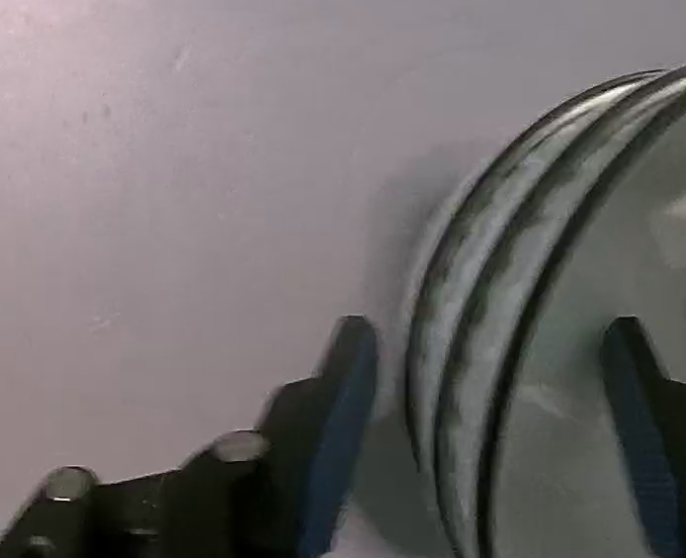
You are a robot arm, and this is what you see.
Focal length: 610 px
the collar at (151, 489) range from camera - not found
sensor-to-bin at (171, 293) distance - not in view
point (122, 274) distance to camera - 0.145 m
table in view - yes
